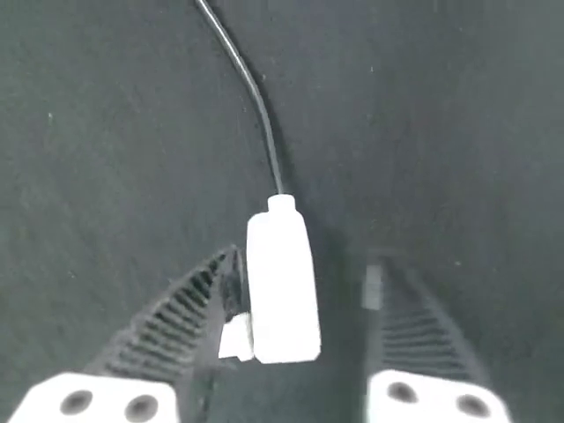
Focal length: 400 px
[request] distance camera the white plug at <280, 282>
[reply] 0.121 m or so.
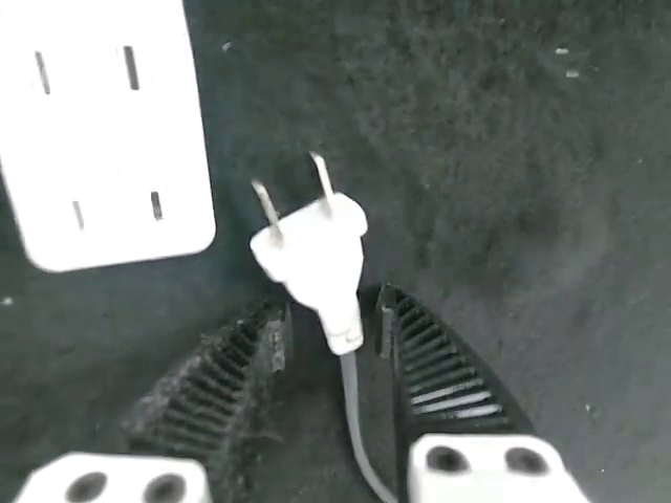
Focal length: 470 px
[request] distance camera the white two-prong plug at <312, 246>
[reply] 0.107 m or so.
